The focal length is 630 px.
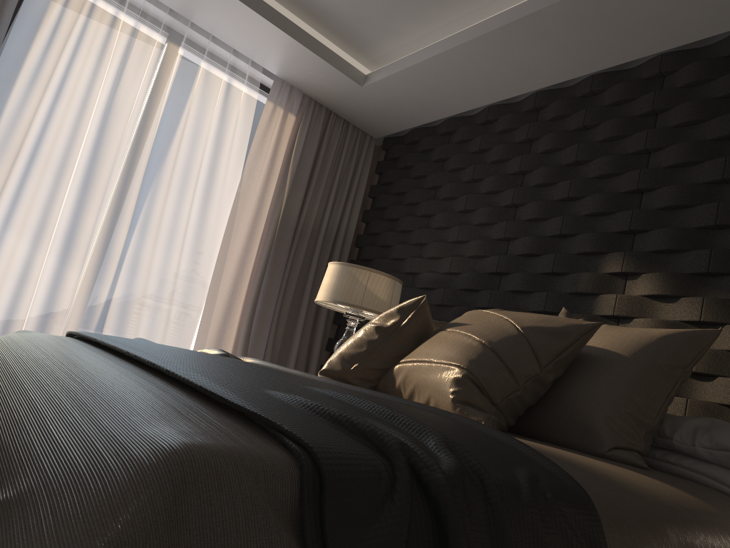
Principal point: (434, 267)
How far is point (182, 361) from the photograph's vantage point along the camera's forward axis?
1.25m

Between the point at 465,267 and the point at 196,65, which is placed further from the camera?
the point at 196,65

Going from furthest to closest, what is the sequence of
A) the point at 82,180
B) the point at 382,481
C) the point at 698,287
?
the point at 82,180 → the point at 698,287 → the point at 382,481

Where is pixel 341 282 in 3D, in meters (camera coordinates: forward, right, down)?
(3.30, -0.49, 0.08)

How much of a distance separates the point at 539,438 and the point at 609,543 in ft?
2.83

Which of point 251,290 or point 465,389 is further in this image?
point 251,290

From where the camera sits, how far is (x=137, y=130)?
3.70 meters

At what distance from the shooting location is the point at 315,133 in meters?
4.54

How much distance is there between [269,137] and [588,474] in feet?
11.6

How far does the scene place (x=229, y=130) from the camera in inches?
160

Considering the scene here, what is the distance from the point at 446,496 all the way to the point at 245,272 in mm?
3552

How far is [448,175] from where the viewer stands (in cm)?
409

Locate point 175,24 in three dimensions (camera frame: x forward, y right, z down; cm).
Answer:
(379, -156, -147)

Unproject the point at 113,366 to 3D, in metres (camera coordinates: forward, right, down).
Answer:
(1.17, -0.60, 0.18)

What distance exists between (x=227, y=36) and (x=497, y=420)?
320 centimetres

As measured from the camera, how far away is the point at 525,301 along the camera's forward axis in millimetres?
3221

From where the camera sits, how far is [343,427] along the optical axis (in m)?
0.89

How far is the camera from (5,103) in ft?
10.5

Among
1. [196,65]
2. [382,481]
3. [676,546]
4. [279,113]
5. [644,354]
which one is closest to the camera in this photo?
[382,481]

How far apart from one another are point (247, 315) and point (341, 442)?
345 cm

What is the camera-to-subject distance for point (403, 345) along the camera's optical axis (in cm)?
214

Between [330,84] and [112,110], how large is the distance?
4.43ft

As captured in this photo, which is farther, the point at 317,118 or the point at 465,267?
the point at 317,118
